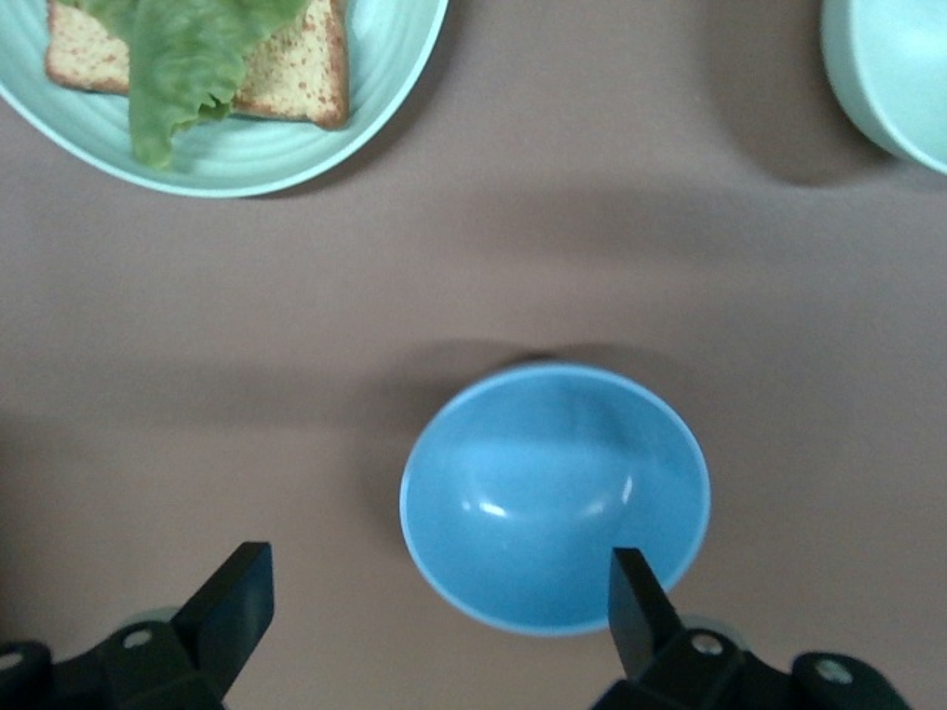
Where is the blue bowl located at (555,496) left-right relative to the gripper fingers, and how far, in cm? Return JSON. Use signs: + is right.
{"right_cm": 5.1}

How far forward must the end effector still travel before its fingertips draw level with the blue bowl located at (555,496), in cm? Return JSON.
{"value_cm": 13.8}

